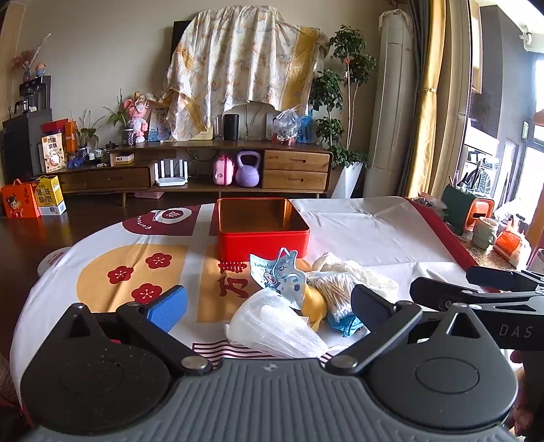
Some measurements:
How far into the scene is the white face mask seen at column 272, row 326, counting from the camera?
about 30.2 cm
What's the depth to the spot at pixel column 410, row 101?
about 159.0 cm
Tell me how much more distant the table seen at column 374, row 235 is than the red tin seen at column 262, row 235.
about 16.2 cm
